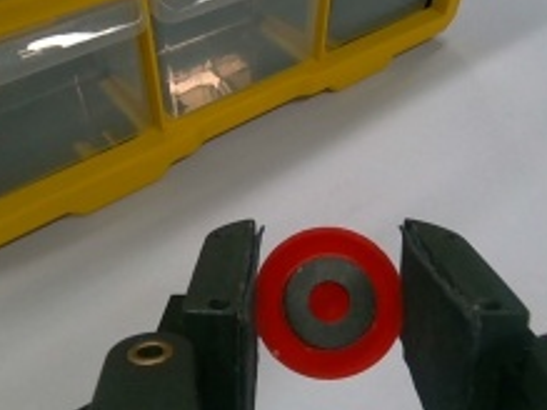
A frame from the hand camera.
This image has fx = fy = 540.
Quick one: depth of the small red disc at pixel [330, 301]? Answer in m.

0.090 m

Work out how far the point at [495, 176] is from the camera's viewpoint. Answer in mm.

336 mm

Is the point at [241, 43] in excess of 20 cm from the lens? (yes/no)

Yes

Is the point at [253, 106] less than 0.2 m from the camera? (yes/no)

No

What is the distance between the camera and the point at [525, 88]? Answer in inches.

15.7 in

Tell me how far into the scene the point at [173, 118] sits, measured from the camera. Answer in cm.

31.5 cm

